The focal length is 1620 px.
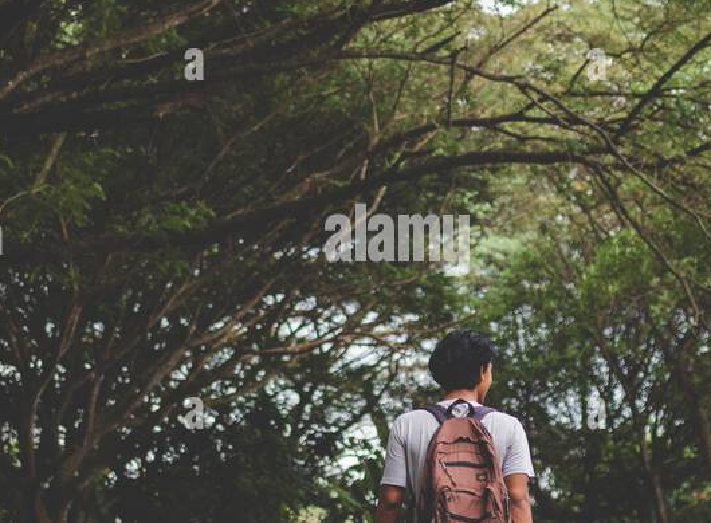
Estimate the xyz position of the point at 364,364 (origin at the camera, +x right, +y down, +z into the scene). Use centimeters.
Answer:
(14, 166, 2605)

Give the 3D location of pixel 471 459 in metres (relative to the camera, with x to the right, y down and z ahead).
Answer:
(0.44, 0.75, 6.13)

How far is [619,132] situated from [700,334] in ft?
27.5

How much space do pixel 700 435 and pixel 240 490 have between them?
701 centimetres

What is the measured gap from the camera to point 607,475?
2472 cm

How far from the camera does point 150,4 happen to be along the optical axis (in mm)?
17703

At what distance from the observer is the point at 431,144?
62.6 feet

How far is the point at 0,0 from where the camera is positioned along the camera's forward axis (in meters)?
13.2

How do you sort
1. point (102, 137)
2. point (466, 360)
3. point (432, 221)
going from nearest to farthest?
point (466, 360) < point (102, 137) < point (432, 221)

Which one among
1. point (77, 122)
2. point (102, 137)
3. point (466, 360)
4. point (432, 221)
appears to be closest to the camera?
point (466, 360)

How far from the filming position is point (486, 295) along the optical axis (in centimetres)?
2615

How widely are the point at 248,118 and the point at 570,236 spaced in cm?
563

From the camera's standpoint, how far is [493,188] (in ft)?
80.6

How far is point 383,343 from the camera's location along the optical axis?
2566 cm

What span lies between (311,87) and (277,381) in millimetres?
6845

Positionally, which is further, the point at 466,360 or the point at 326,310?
the point at 326,310

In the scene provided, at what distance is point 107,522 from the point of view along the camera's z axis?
82.1 ft

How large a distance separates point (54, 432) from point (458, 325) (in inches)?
264

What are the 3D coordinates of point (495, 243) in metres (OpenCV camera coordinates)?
(2.37, -0.30, 27.32)

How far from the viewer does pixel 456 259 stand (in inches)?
1000

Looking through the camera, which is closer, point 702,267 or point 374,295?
point 702,267

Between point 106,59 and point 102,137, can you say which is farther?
point 102,137

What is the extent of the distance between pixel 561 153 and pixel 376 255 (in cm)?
825
